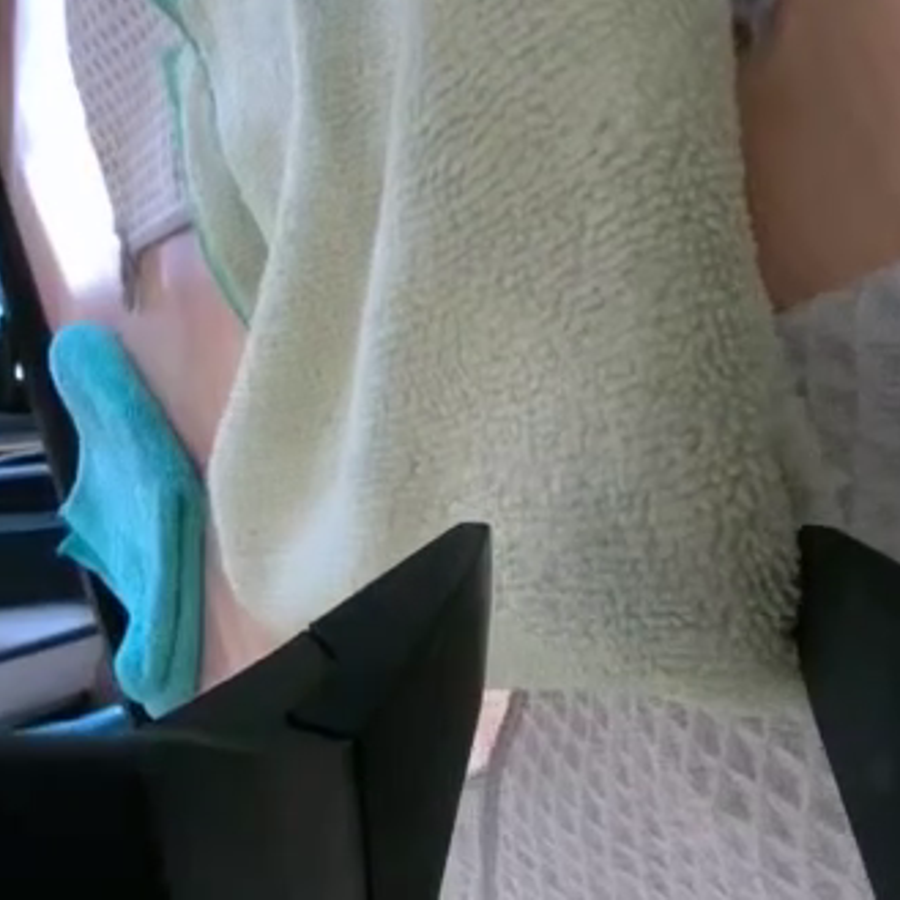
Operator: How far do I need to slide sideways to line up with the teal towel at (138, 507)?
A. left 21.3 cm B. right 21.3 cm
Robot: A. left 21.3 cm
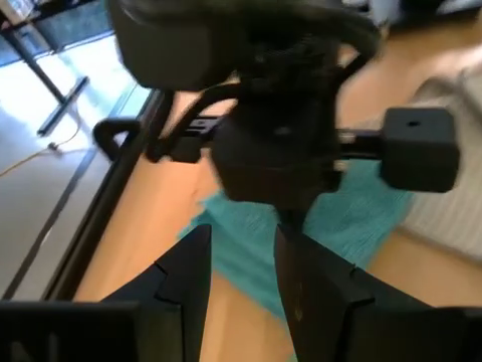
Operator: How far do I need to slide sideways to line up with the teal towel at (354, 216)?
A. left 10.5 cm B. right 10.5 cm
Robot: B. right 10.5 cm
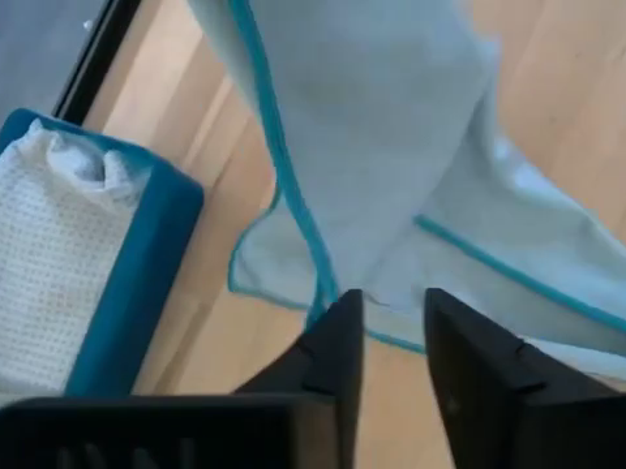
Operator: How far do I need to slide sideways to line up with the cloth at (48, 213)?
A. right 24.8 cm B. left 24.8 cm
Robot: B. left 24.8 cm
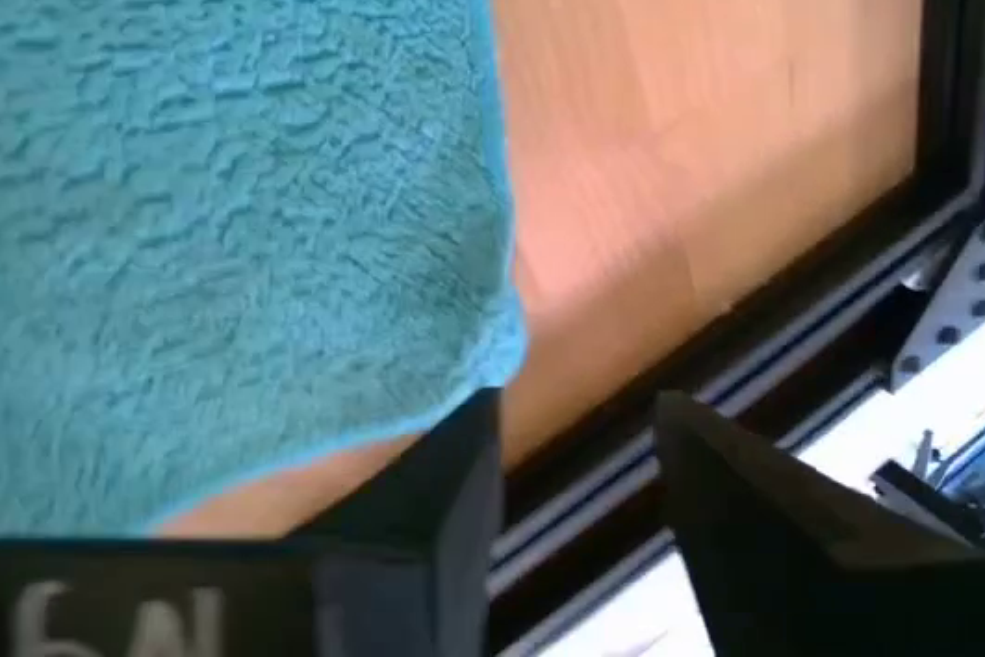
Operator: How far do I need to slide sideways to line up with the teal towel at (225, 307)?
A. left 7.3 cm B. right 7.3 cm
Robot: A. left 7.3 cm
